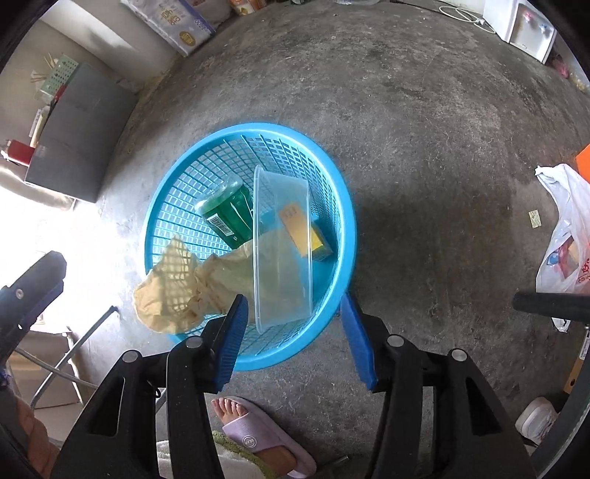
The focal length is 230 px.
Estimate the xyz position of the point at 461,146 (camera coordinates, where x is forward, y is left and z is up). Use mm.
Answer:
(331, -337, 195)

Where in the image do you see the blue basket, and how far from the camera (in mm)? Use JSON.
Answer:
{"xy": [207, 172], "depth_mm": 268}

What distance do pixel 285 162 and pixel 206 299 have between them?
0.617 feet

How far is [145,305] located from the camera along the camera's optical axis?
205 mm

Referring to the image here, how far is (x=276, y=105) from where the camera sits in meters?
0.473

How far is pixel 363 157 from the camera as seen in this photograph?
1.286ft

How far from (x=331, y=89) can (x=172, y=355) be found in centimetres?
56.1

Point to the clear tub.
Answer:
(280, 258)

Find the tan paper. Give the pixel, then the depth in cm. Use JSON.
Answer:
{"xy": [173, 290], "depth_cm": 23.9}

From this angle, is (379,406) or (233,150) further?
(379,406)

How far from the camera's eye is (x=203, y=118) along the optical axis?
0.546 metres

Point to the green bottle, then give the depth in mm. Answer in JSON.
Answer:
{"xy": [229, 213], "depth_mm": 262}

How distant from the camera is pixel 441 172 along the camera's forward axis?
0.341 metres

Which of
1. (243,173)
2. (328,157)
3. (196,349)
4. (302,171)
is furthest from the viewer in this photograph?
(243,173)

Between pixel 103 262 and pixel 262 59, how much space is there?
89.6 cm

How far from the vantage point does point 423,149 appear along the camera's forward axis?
357mm

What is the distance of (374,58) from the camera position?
0.416m

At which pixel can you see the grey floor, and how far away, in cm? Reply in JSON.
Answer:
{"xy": [423, 147], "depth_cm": 35.7}

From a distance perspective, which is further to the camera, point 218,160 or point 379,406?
point 379,406

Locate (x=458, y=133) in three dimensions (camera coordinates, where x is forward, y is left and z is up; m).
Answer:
(0.334, -0.343, 0.227)

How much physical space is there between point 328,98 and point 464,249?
1.378ft

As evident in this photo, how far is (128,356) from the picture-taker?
0.062 metres
